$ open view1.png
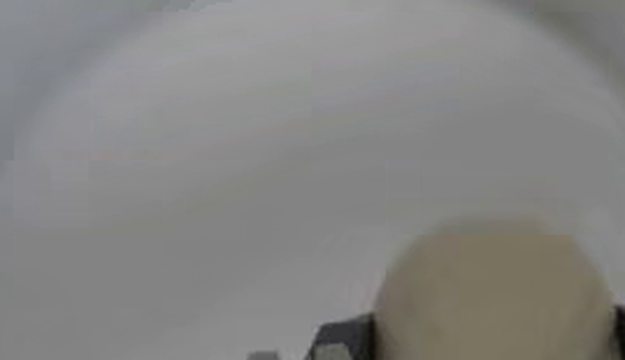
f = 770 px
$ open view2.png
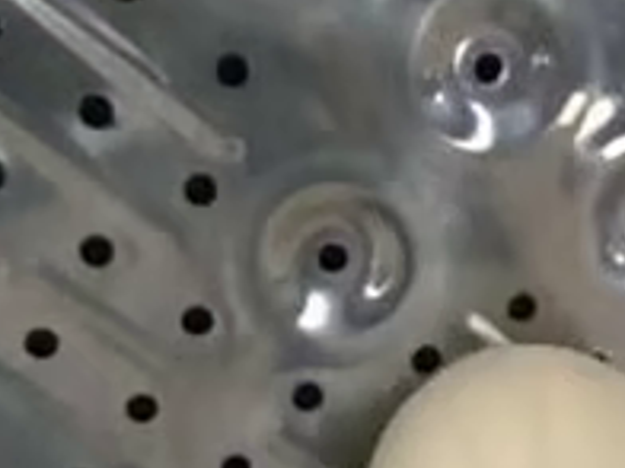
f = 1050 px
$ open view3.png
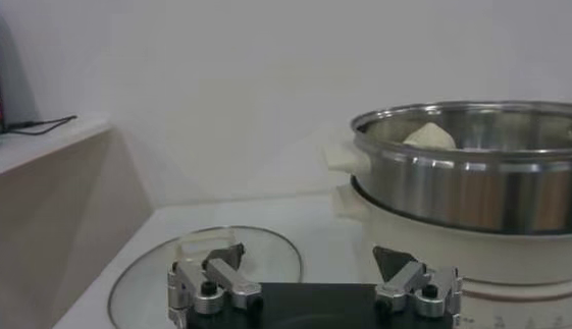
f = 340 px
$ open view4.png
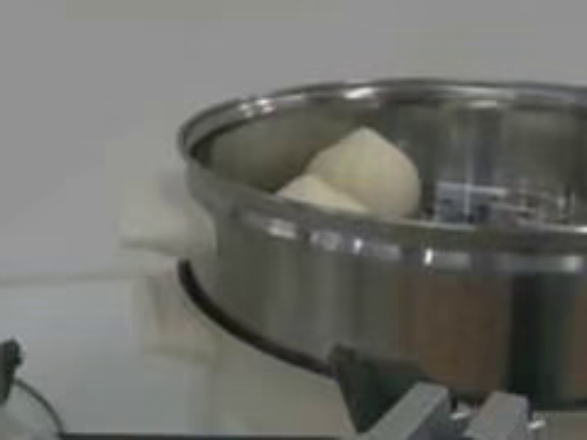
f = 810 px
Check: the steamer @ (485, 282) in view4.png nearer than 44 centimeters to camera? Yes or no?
Yes.
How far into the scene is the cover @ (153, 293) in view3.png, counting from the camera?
About 48.2 centimeters.
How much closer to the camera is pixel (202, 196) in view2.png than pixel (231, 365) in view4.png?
17.2 centimeters.
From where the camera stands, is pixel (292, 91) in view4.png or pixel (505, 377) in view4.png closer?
Pixel (505, 377) in view4.png.
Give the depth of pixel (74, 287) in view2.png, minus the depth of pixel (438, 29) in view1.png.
-10.6 centimeters.
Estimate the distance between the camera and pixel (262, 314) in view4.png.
About 36.9 centimeters.
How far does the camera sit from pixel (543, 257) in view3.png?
About 28.6 centimeters.
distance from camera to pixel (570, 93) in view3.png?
About 68.0 centimeters.
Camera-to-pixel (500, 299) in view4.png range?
About 32.4 centimeters.
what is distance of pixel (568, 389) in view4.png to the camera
About 33.8 centimeters.
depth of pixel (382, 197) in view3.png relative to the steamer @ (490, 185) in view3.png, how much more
About 7.7 centimeters.
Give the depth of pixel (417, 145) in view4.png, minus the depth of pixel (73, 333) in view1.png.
21.2 centimeters.
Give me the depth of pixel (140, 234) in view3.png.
About 66.6 centimeters.
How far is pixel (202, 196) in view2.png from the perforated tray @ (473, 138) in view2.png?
About 5.8 centimeters.
